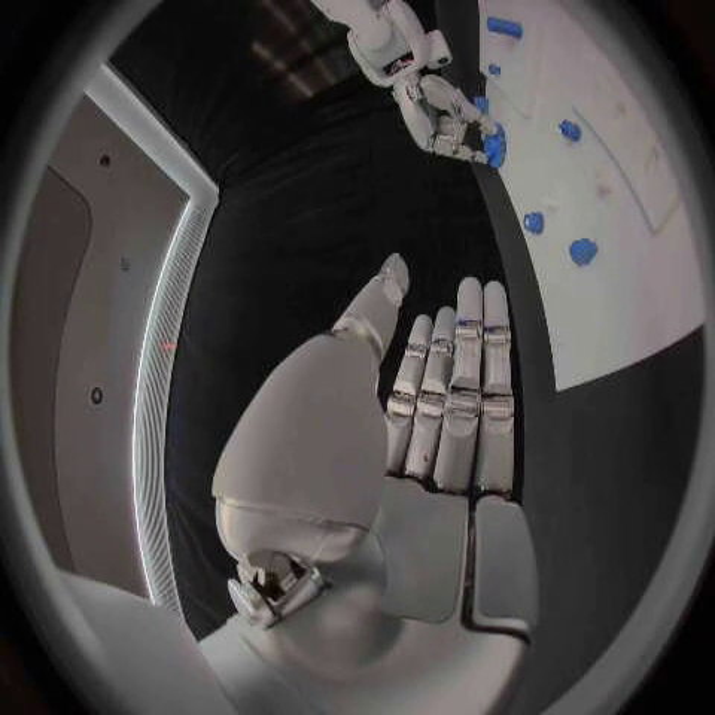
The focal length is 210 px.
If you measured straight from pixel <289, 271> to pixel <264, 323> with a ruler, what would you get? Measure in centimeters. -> 20.9
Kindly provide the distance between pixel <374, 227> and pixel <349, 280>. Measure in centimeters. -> 20.8
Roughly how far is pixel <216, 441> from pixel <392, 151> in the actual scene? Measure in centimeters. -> 138.8
